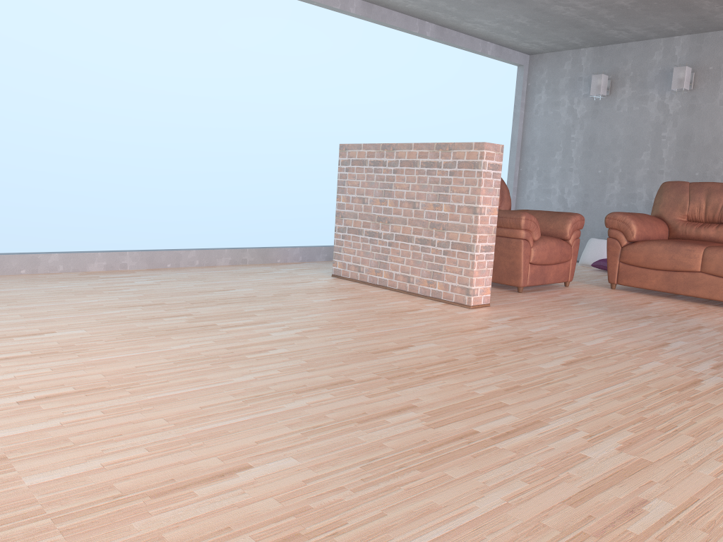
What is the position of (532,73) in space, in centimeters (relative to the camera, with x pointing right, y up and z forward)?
(212, 245, 775)

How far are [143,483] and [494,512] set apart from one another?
0.84 meters

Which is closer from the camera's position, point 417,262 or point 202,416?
point 202,416

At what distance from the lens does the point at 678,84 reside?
20.7 feet

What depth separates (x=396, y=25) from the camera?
6230mm

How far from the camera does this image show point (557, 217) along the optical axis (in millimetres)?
5236

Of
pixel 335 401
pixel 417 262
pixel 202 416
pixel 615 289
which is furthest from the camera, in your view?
pixel 615 289

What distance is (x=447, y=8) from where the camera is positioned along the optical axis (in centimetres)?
598

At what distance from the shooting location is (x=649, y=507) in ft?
5.06

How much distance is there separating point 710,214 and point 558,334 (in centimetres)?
283

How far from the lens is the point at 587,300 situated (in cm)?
466

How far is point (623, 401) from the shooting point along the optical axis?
2.36m

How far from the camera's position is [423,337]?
3.17 m

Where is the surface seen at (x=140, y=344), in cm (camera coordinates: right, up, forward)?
(-96, -32, 273)

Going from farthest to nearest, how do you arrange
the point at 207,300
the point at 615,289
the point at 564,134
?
the point at 564,134 > the point at 615,289 > the point at 207,300

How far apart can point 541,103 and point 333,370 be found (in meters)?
6.17

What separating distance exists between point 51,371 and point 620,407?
2082 millimetres

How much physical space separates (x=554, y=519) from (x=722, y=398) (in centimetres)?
140

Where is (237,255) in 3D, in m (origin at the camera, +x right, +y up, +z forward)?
(-1.07, 0.14, 5.39)

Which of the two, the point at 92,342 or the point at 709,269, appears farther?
the point at 709,269

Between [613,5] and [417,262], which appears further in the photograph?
[613,5]

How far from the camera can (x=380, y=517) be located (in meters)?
1.42

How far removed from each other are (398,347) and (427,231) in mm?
1501
